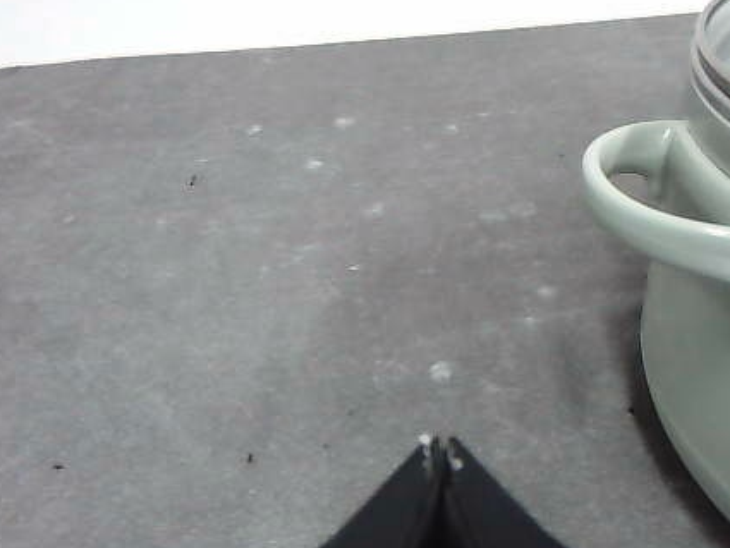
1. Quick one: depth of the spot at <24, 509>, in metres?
0.297 m
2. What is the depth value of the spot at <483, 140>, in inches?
21.0 in
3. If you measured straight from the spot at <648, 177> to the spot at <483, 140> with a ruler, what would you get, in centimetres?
30.8 cm
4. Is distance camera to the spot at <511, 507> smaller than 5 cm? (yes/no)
no
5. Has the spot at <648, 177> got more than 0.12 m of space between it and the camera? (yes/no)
yes
